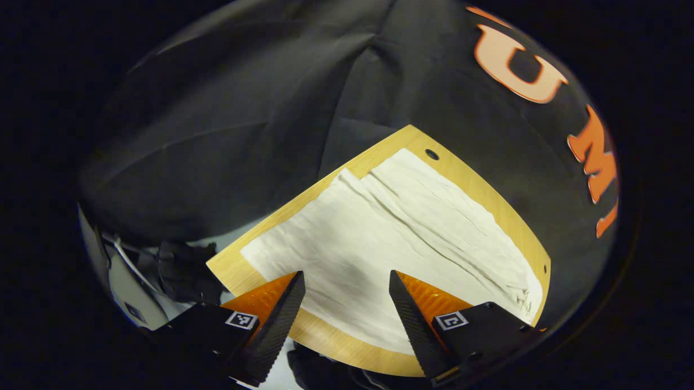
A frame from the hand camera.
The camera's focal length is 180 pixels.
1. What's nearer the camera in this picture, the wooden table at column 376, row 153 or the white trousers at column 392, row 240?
white trousers
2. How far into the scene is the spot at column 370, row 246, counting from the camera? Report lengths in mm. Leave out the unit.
276
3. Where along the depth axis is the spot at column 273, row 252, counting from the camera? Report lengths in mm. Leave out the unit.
226
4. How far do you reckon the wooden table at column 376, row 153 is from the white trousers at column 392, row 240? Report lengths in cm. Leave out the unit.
25.0
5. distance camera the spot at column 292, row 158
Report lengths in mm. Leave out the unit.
606
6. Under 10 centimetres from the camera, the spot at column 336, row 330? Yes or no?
no
